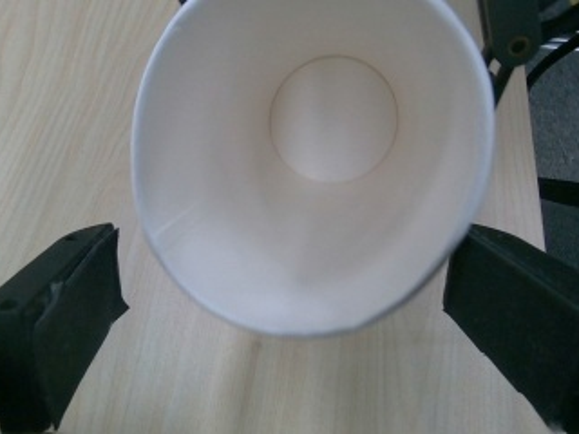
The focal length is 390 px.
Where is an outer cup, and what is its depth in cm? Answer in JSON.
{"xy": [304, 226], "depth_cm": 12.5}
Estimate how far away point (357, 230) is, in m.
0.118
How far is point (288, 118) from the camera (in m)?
0.127
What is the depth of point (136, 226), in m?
0.232
